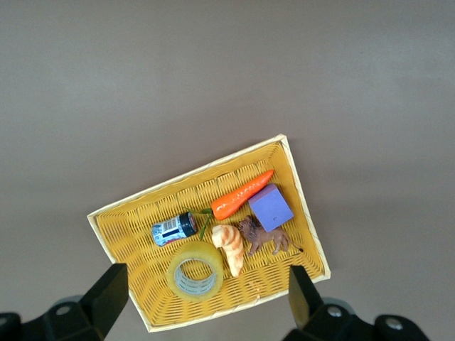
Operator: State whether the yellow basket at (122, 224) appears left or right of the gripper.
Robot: Pretty sure it's left.
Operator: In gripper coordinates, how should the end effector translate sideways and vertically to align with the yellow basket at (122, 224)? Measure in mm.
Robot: The gripper should go 203 mm to the left and 93 mm down.
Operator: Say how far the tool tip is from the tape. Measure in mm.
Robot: approx 440 mm
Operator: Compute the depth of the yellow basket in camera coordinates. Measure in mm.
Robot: 559 mm or so.
